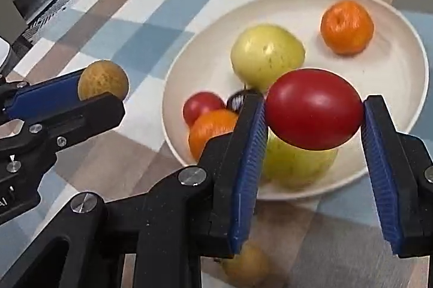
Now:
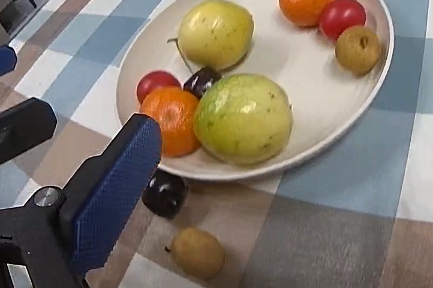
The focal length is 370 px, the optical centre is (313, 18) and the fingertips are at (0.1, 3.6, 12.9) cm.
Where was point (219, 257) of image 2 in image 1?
[264, 267]
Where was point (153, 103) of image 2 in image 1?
[206, 125]
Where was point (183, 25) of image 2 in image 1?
[236, 47]
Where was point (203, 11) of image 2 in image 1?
[255, 35]
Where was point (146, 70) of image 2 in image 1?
[193, 89]
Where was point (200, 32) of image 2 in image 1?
[253, 56]
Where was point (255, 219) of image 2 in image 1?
[297, 235]
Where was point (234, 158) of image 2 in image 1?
[283, 180]
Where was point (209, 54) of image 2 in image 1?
[262, 78]
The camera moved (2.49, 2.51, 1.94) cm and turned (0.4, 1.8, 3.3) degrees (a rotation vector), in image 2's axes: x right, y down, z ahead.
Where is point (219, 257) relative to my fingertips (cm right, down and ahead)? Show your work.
Match in image 1: (264, 267)
Lens distortion: too large to triangulate
Depth ≈ 16.4 cm
Right of the camera ≈ -5.1 cm
Down from the camera ≈ 13.0 cm
From the fingertips = (right, down, depth) - fingertips = (-5.1, 13.0, 16.4) - (0.1, 3.6, 12.9) = (-5.2, 9.4, 3.5) cm
Would the fingertips close on that exact spot? no
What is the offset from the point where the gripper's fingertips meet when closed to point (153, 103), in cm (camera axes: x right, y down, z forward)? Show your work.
Match in image 1: (206, 125)
Lens distortion: too large to triangulate
Depth ≈ 21.6 cm
Right of the camera ≈ -10.2 cm
Down from the camera ≈ 5.5 cm
From the fingertips = (right, down, depth) - fingertips = (-10.2, 5.5, 21.6) - (0.1, 3.6, 12.9) = (-10.3, 1.9, 8.7) cm
Would the fingertips close on that exact spot? no
